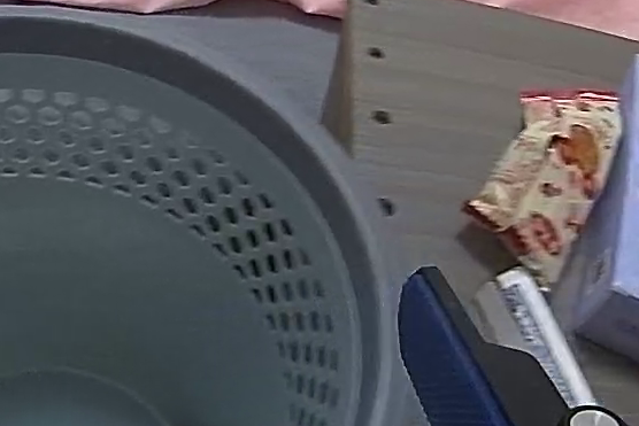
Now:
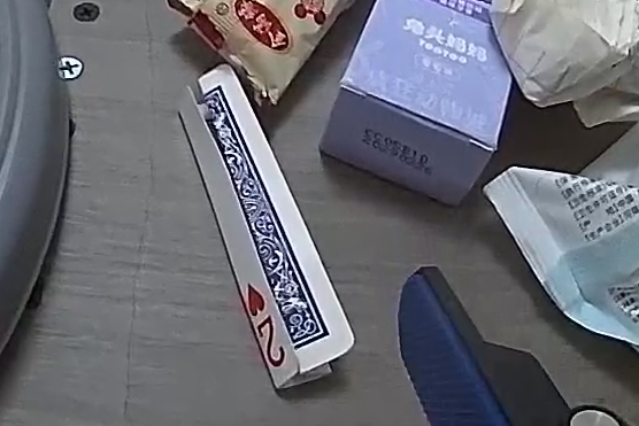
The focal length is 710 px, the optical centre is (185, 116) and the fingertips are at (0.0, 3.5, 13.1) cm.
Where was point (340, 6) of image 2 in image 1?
[587, 216]
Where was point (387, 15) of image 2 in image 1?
[631, 231]
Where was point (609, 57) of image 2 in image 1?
out of view
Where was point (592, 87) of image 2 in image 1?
out of view
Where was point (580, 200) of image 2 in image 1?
out of view
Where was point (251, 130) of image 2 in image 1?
[546, 321]
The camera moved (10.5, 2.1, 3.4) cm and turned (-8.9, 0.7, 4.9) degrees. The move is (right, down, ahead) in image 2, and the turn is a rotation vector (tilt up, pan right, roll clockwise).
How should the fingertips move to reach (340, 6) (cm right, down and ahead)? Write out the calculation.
Same point in image 1: (587, 216)
Lens distortion: too large to triangulate
Depth ≈ 21.0 cm
Right of the camera ≈ 4.7 cm
Down from the camera ≈ -3.4 cm
Offset = (right, down, depth) - fingertips = (4.7, -3.4, 21.0) - (0.0, 3.5, 13.1) = (4.7, -6.9, 7.9) cm
Between the fingers? no
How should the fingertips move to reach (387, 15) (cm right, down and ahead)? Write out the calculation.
Same point in image 1: (631, 231)
Lens distortion: too large to triangulate
Depth ≈ 18.8 cm
Right of the camera ≈ 5.6 cm
Down from the camera ≈ -2.8 cm
Offset = (right, down, depth) - fingertips = (5.6, -2.8, 18.8) - (0.0, 3.5, 13.1) = (5.6, -6.3, 5.7) cm
Between the fingers? no
